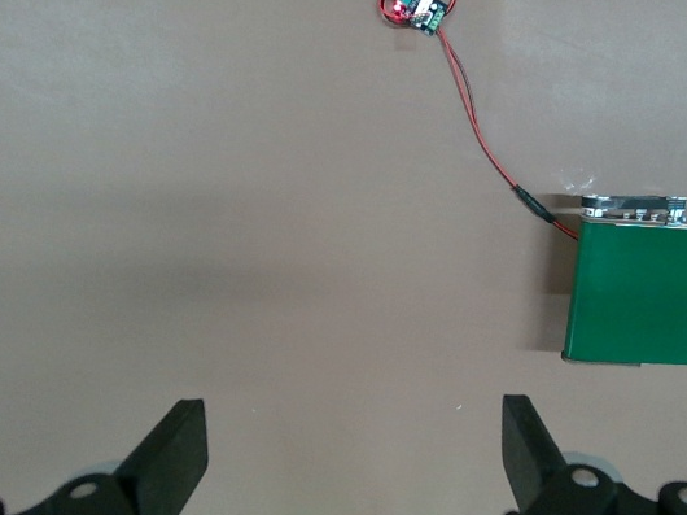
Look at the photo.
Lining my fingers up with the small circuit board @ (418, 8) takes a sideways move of 3.9 cm to the right.
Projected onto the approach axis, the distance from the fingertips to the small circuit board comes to 37.3 cm.
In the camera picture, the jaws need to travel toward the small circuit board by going up.
